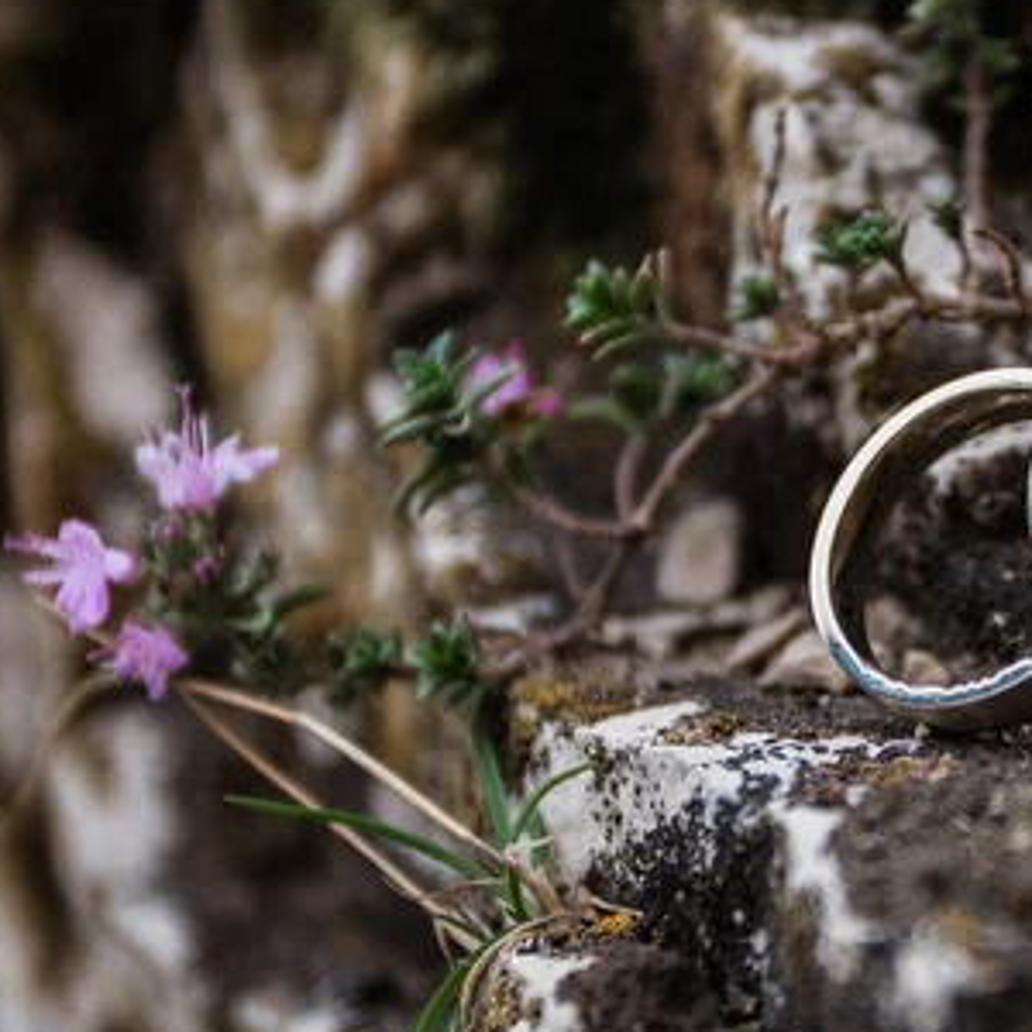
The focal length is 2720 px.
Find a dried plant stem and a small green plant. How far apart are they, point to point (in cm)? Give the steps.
Dried plant stem: at (359, 761), depth: about 15.5 cm
Small green plant: at (961, 36), depth: about 17.1 cm
Gap in the image plane: about 5.6 cm
Depth gap = 17.1 - 15.5 = 1.6 cm
Straight-line distance = sqrt(gap in the image plane^2 + depth gap^2) = sqrt(5.6^2 + 1.6^2) = 5.8 cm
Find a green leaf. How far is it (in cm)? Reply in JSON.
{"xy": [362, 827], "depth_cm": 14.9}
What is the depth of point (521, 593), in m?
0.17
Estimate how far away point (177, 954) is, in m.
0.20
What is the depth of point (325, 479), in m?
0.19
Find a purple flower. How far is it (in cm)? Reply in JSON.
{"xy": [197, 462], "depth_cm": 16.3}
